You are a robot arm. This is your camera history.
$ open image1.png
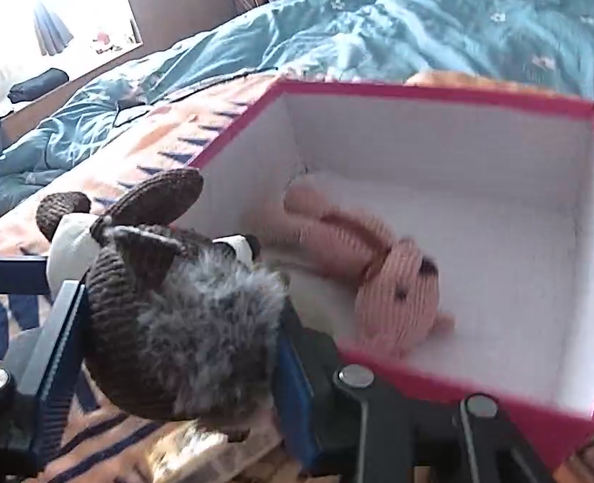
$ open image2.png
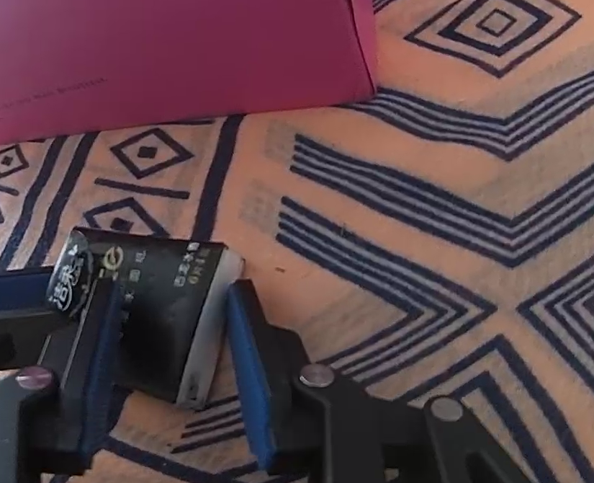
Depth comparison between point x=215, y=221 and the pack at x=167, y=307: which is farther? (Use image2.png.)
It's point x=215, y=221.
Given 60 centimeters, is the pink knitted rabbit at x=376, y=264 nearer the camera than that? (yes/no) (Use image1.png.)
yes
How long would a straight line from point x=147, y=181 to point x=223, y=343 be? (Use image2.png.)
Close to 7.3 centimeters.
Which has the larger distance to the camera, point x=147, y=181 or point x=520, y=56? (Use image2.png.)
The farther one is point x=147, y=181.
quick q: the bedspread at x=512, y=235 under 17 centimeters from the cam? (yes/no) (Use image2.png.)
yes
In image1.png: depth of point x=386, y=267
Point x=386, y=267 sits about 27.0 centimeters away.
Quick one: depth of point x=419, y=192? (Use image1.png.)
Depth: 39.9 centimeters.
